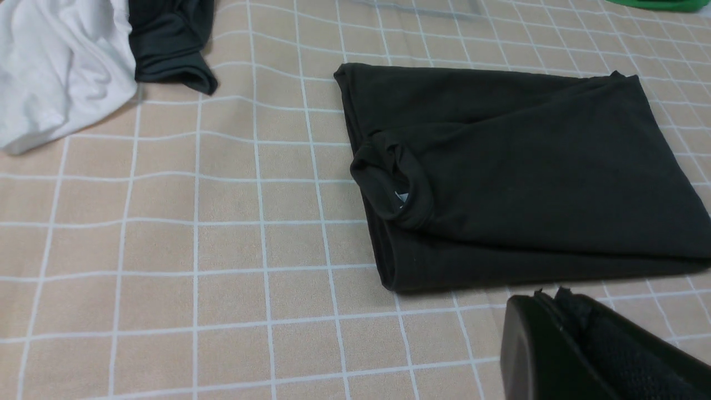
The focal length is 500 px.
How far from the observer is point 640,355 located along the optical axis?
8.9 centimetres

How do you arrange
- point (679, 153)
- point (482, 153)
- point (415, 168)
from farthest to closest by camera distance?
1. point (679, 153)
2. point (482, 153)
3. point (415, 168)

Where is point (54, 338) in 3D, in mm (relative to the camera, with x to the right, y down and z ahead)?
(-184, 80, 307)

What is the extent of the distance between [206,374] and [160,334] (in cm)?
4.0

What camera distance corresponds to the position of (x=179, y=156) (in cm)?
39.4

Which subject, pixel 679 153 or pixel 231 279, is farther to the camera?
pixel 679 153

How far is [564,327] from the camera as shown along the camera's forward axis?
9.8cm

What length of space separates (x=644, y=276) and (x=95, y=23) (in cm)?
51.4

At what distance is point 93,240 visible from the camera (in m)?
0.344

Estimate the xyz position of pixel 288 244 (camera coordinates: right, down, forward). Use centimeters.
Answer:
(-5.2, 2.9, 38.0)

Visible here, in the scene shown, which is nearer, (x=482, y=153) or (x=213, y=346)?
(x=213, y=346)

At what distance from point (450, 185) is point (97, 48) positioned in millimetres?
302

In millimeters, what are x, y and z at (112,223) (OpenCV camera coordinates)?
(-172, 12, 354)

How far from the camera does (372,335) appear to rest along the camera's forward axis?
35.8cm

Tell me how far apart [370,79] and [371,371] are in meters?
0.268

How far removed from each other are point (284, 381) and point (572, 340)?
0.866 feet

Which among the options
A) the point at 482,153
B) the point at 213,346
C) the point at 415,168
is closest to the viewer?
the point at 213,346

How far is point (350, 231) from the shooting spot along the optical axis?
39.9 cm

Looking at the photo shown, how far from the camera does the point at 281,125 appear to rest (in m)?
0.437

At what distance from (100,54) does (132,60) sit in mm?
25

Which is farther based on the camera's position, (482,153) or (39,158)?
(482,153)

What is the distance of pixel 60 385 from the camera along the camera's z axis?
11.61 inches

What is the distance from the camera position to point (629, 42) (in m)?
0.649
